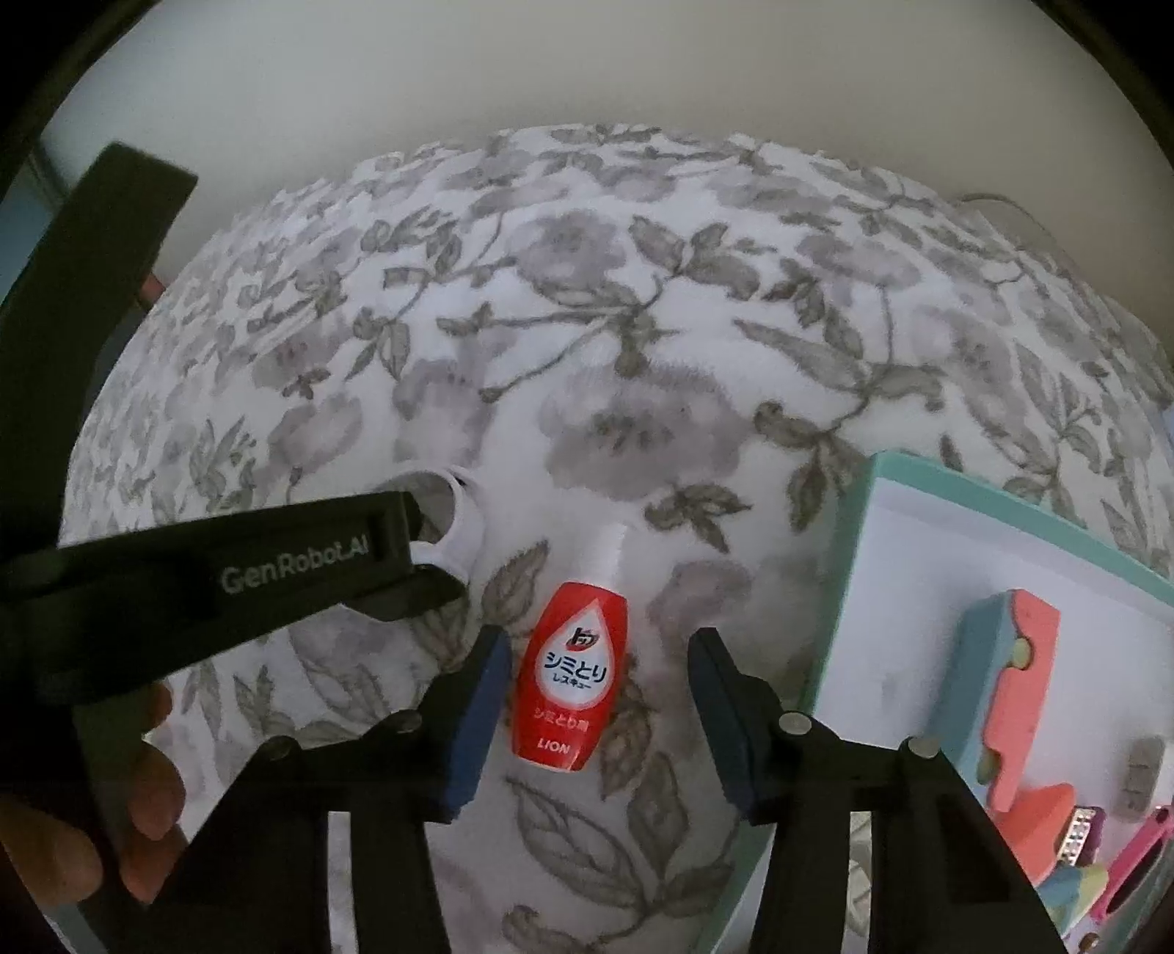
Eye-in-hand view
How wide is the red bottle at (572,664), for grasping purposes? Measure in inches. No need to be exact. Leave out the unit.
1

